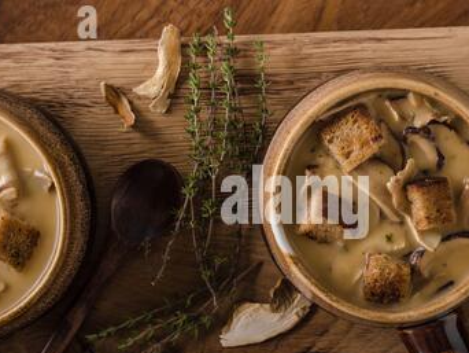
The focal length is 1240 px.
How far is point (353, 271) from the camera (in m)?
0.596
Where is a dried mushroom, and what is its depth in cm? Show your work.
Position in the image: (265, 317)
Opposite edges: (220, 342), (303, 297)
Size in the image = sqrt((303 - 220)^2 + (342 - 297)^2) = 94 px
Real size ≈ 5.0 cm
Distance = focal length * real size / size in the image = 1240 * 5.0 / 94 = 66.0 cm
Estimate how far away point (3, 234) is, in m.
0.578
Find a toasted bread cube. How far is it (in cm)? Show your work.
Position in the image: (353, 138)
Opposite edges: (335, 158), (370, 117)
Size in the image = sqrt((370 - 335)^2 + (158 - 117)^2) = 54 px
Real size ≈ 2.6 cm
Distance = focal length * real size / size in the image = 1240 * 2.6 / 54 = 59.7 cm
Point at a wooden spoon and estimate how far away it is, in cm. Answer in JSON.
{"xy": [128, 234], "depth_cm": 63.4}
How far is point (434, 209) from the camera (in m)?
0.577
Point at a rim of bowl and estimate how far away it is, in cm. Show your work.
Position in the image: (446, 99)
Opposite edges: (361, 72), (421, 322)
Size in the image = sqrt((421 - 361)^2 + (322 - 72)^2) = 257 px
Real size ≈ 12.2 cm
Distance = focal length * real size / size in the image = 1240 * 12.2 / 257 = 58.9 cm
